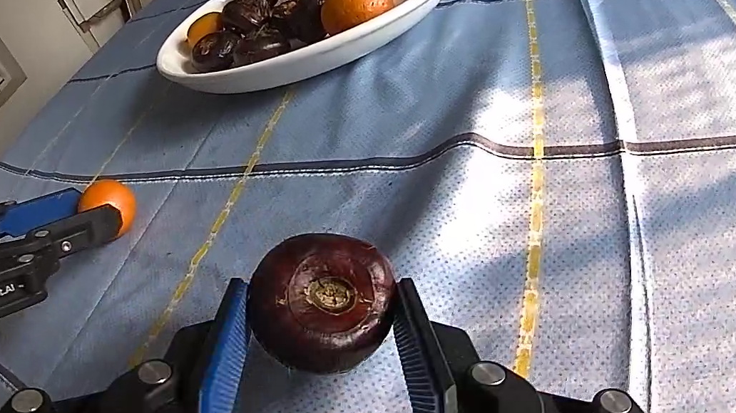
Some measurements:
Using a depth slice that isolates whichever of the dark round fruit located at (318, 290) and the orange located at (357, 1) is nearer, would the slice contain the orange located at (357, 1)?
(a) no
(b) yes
(a)
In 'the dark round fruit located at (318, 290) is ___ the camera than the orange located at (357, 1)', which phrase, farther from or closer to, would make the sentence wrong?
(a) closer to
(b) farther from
(b)
